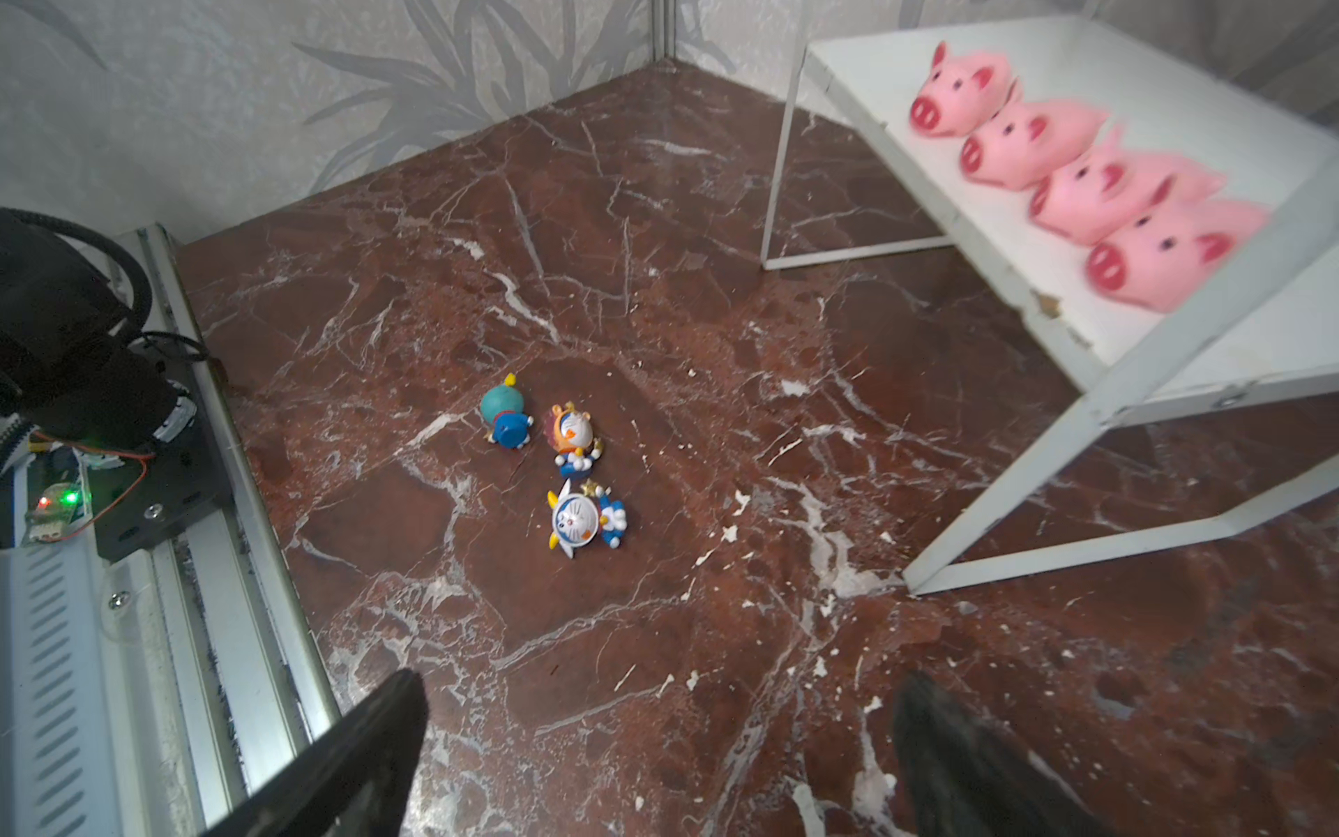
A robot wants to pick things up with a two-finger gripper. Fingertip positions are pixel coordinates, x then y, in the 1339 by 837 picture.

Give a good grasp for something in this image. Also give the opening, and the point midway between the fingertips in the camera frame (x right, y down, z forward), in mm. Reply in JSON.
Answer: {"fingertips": [[474, 435], [541, 407]], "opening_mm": 50, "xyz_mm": [-104, 0, 343]}

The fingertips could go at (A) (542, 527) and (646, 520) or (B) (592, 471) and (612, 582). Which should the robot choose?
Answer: A

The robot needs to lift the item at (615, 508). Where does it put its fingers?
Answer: [[541, 541], [639, 506]]

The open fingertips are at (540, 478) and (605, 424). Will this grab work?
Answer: Yes

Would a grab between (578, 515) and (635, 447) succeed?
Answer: No

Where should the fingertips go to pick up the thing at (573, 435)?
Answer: [[538, 462], [612, 439]]

